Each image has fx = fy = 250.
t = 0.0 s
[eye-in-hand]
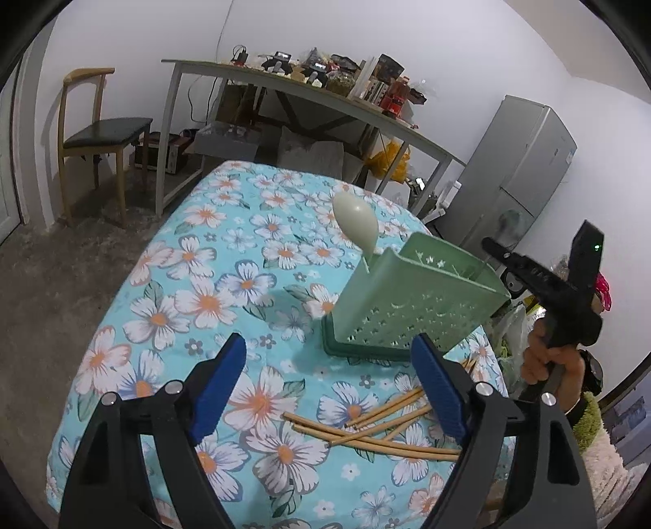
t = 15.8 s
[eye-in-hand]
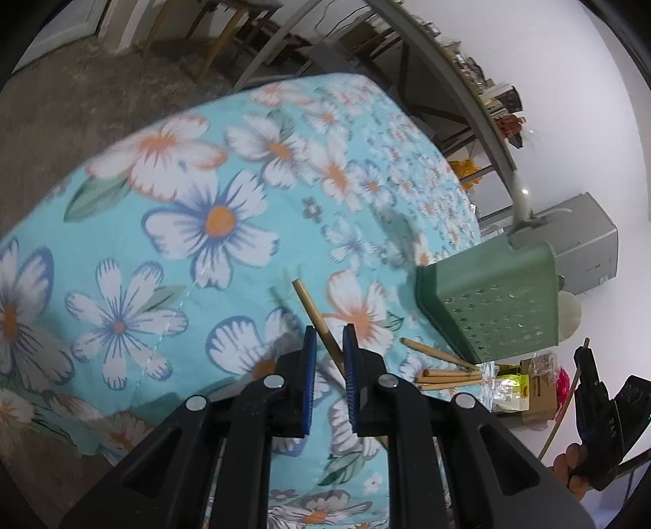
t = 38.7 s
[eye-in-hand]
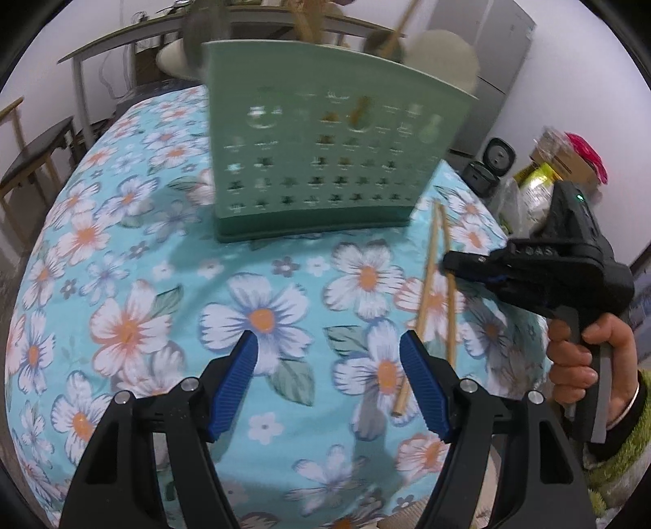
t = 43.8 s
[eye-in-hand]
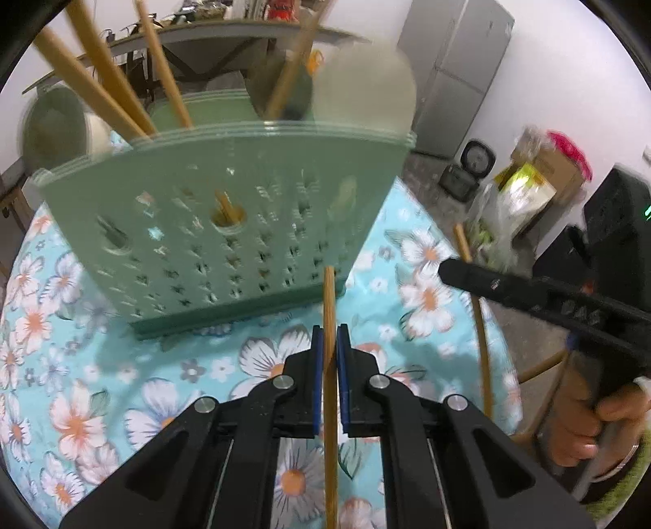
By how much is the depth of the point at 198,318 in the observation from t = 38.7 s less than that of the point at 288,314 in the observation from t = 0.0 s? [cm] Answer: 14.1
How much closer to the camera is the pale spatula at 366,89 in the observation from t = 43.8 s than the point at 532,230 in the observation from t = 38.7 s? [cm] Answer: 100.8
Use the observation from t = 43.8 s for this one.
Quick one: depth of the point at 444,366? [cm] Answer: 17.9
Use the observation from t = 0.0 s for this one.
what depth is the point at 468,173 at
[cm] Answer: 189.9
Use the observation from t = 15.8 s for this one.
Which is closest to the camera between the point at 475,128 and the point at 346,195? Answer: point at 346,195
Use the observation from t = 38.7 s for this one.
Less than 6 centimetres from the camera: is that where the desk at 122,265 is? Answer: No
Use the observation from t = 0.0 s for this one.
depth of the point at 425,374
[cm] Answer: 9.8
